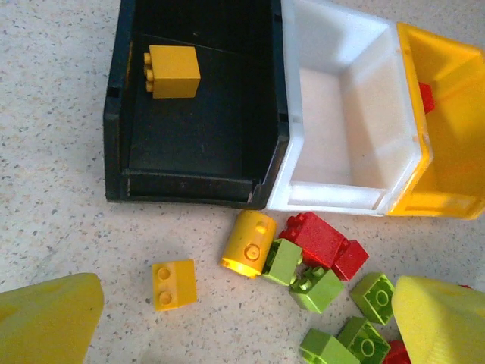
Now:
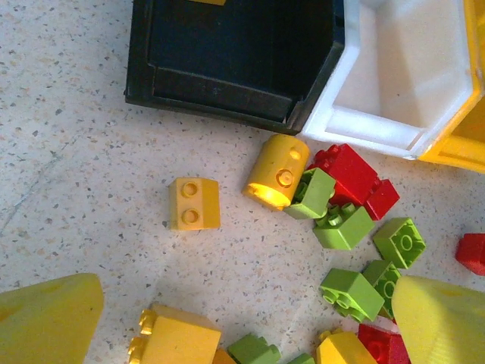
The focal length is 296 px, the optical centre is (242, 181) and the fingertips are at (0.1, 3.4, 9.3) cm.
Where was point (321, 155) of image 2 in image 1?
[291, 221]
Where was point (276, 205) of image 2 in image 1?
[248, 275]
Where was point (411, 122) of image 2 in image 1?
[373, 183]
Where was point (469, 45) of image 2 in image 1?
[414, 112]
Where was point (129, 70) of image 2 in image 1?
[107, 178]
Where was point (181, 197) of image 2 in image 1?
[156, 281]
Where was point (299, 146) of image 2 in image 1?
[265, 220]
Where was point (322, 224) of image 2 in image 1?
[295, 288]
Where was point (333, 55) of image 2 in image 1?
[280, 147]
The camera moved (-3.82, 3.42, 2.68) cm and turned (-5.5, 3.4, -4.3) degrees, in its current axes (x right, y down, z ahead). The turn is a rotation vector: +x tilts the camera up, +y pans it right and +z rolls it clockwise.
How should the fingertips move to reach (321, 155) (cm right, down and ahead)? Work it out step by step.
Match in image 1: (291, 221)
Lens distortion: small
Corrected for the turn = (291, 221) rotated by (5.5, -3.4, 4.3) degrees = (271, 195)
Disparity in x = 271 − 321 = -50 px
Pixels from centre = 271 − 242 = 29 px
Depth = (focal length × move right − pixels from centre × move ahead) ÷ disparity = (296 × (-3.82) − 29 × 2.68) ÷ (-50) = (-1130.72 − 77.72) ÷ (-50) = -1208.44 ÷ (-50) = 24.2 cm
Right of the camera = (x − centre x) × depth ÷ focal length = (321 − 242) × 24.2 ÷ 296 = 6.5 cm
Down from the camera = (y − centre y) × depth ÷ focal length = (155 − 181) × 24.2 ÷ 296 = -2.1 cm
Offset = (right, down, depth) − fingertips = (6.5, -2.1, 24.2) − (0.1, 3.4, 9.3) = (6.4, -5.5, 14.9) cm
Between the fingers? no
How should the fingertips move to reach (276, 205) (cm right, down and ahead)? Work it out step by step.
Match in image 1: (248, 275)
Lens distortion: small
Corrected for the turn = (248, 275) rotated by (5.5, -3.4, 4.3) degrees = (225, 244)
Disparity in x = 225 − 276 = -51 px
Pixels from centre = 225 − 242 = -17 px
Depth = (focal length × move right − pixels from centre × move ahead) ÷ disparity = (296 × (-3.82) − (-17) × 2.68) ÷ (-51) = (-1130.72 − (-45.56)) ÷ (-51) = -1085.16 ÷ (-51) = 21.3 cm
Right of the camera = (x − centre x) × depth ÷ focal length = (276 − 242) × 21.3 ÷ 296 = 2.4 cm
Down from the camera = (y − centre y) × depth ÷ focal length = (205 − 181) × 21.3 ÷ 296 = 1.7 cm
Offset = (right, down, depth) − fingertips = (2.4, 1.7, 21.3) − (0.1, 3.4, 9.3) = (2.3, -1.7, 12.0) cm
Between the fingers? no
